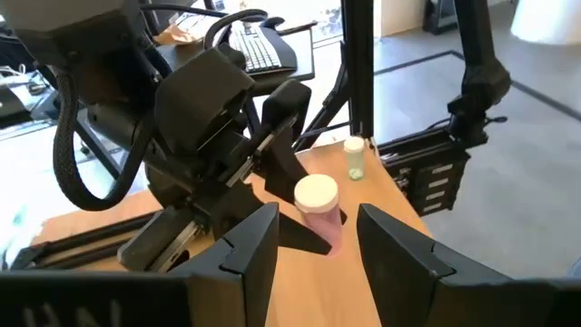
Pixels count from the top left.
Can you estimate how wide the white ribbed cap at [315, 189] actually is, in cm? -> 2.6 centimetres
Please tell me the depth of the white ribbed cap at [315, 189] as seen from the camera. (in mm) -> 181 millimetres
